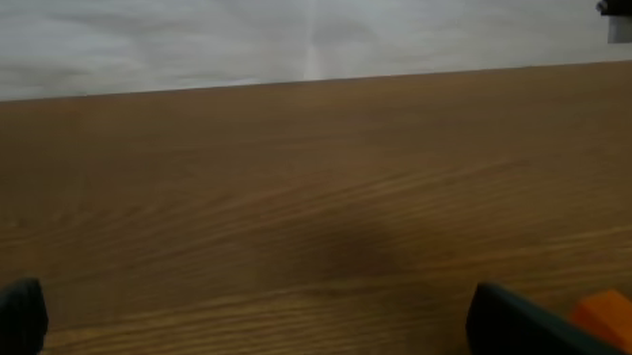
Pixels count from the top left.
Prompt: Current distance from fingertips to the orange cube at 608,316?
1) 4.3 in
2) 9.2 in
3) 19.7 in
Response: 2)

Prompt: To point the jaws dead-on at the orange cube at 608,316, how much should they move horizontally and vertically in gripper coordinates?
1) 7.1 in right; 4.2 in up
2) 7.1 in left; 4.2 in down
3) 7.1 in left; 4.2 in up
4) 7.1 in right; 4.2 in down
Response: 4)

